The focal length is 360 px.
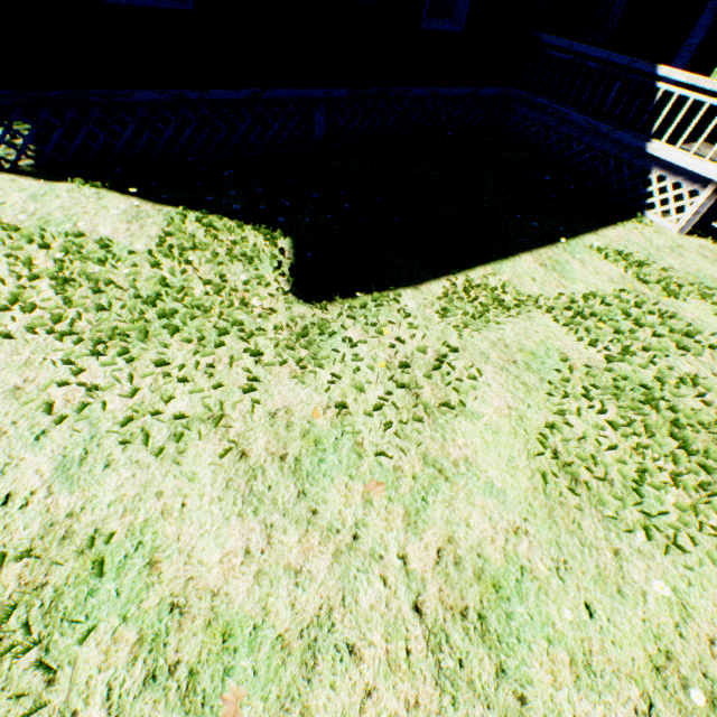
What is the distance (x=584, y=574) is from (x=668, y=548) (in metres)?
0.65

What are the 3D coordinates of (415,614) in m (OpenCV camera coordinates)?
(0.33, 1.51, 2.12)

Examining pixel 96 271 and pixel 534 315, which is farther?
pixel 534 315

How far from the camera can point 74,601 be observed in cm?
193

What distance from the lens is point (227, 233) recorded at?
4.60 metres

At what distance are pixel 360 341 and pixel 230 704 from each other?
2.61 meters

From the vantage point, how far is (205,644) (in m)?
1.93

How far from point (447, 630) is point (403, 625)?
0.26 meters

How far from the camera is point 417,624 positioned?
6.86 ft

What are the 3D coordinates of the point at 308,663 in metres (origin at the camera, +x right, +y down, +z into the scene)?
(-0.27, 1.64, 1.92)

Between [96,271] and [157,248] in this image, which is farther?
[157,248]

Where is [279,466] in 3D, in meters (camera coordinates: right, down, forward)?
(-0.58, 0.79, 2.62)

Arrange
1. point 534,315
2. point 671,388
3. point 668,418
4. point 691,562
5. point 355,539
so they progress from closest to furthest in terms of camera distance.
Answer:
1. point 355,539
2. point 691,562
3. point 668,418
4. point 671,388
5. point 534,315

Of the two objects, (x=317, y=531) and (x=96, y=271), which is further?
(x=96, y=271)

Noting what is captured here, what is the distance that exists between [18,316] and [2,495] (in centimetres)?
174

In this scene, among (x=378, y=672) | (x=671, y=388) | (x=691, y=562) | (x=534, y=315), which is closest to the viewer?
(x=378, y=672)

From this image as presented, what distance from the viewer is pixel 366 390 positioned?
10.3ft

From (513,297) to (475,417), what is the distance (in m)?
2.26

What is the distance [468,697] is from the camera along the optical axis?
193 centimetres

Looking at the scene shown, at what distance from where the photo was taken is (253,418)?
110 inches

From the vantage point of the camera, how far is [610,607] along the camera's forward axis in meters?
2.28

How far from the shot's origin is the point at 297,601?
6.88ft

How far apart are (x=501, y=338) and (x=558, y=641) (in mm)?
2725
